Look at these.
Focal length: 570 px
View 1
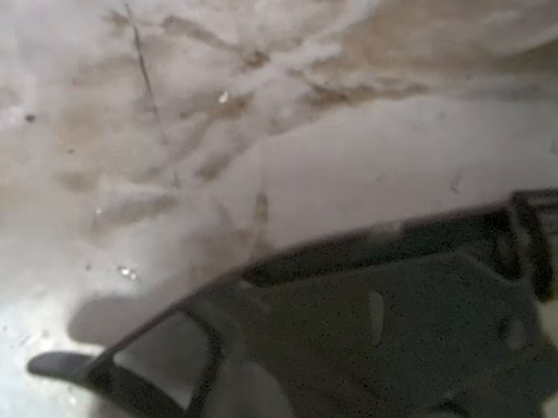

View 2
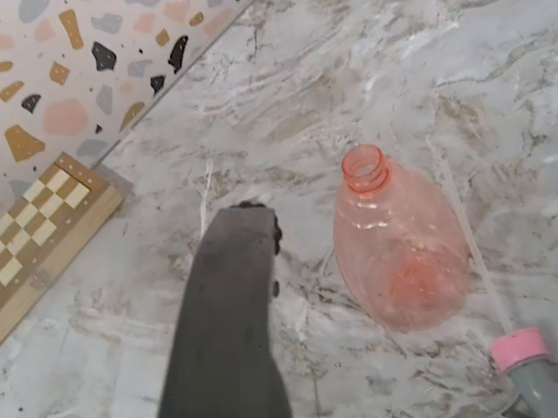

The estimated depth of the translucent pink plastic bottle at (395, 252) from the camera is 37.7 centimeters.
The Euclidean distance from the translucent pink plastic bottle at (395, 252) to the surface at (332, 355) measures 10.2 centimeters.
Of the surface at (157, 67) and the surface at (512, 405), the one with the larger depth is the surface at (157, 67).
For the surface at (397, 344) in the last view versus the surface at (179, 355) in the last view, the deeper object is the surface at (397, 344) in the last view.
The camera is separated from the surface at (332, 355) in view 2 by 43.7 centimeters.
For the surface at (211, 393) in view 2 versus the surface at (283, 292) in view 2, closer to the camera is the surface at (211, 393) in view 2.
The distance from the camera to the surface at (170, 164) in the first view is 9.8 centimeters.
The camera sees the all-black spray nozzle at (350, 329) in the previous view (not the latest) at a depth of 8.6 centimeters.
